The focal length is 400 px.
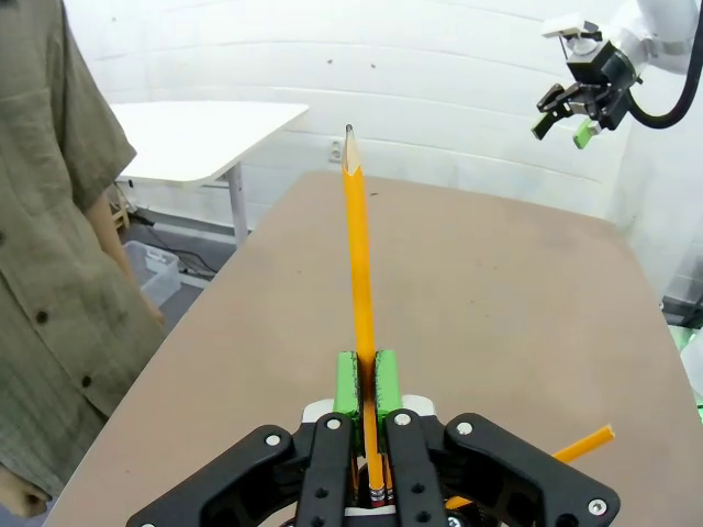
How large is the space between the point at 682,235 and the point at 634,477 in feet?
5.610

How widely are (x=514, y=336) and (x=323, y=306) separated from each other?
209 millimetres

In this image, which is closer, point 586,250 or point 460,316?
point 460,316

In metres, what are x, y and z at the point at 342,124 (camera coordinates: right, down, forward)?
(-0.037, -0.595, 1.572)

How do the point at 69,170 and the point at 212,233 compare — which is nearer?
the point at 69,170

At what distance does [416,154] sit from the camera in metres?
1.559

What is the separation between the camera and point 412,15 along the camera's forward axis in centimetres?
123.3

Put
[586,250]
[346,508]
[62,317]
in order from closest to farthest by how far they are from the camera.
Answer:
1. [346,508]
2. [62,317]
3. [586,250]

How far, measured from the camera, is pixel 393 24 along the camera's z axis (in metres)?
1.268

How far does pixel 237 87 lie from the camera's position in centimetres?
157.6

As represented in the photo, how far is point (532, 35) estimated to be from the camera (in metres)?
1.149

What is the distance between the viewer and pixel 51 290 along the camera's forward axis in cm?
35.0

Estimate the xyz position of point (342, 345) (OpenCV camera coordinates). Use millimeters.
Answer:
(-9, 75, 384)

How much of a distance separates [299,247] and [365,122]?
117.8 cm

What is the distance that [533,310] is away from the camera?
0.429 metres

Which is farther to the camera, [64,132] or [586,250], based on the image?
[586,250]

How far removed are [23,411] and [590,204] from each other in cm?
183.2

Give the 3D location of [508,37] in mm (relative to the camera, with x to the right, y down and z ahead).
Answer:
(562, -828, 1183)

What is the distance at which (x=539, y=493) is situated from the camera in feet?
0.243

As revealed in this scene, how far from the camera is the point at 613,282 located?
475 mm

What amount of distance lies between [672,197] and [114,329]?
6.305ft

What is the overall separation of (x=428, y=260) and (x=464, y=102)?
112.6 centimetres

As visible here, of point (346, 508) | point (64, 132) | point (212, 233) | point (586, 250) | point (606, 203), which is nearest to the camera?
point (346, 508)
